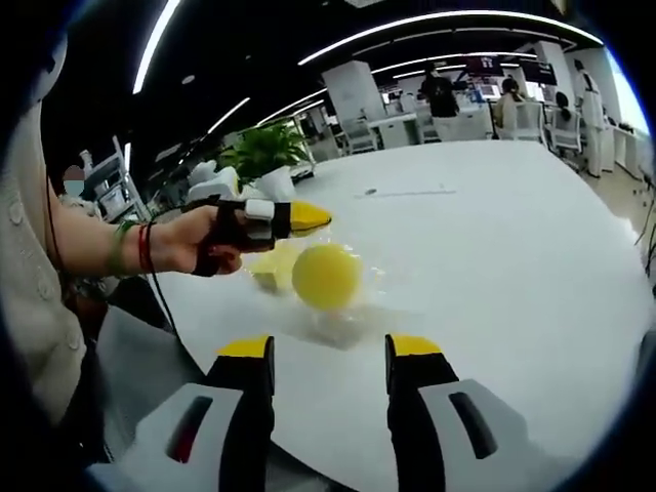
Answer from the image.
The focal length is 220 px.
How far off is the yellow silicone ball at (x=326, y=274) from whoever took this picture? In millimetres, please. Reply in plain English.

The depth of the yellow silicone ball at (x=326, y=274) is 231mm.

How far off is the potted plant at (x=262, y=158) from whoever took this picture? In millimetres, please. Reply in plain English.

The depth of the potted plant at (x=262, y=158) is 767mm.

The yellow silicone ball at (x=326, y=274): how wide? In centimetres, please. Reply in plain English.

Measured across, the yellow silicone ball at (x=326, y=274) comes to 7.4cm.

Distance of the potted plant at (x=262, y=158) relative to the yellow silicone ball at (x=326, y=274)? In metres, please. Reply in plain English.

Measured in 3D, the distance from the yellow silicone ball at (x=326, y=274) to the potted plant at (x=262, y=158) is 0.693m.

